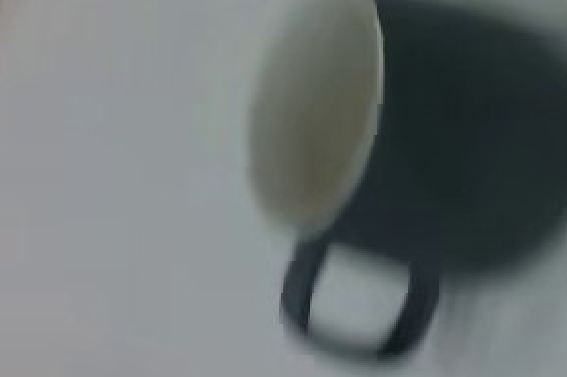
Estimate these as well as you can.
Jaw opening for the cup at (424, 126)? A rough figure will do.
0.10 meters.

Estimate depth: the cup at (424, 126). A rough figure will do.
0.34 meters.

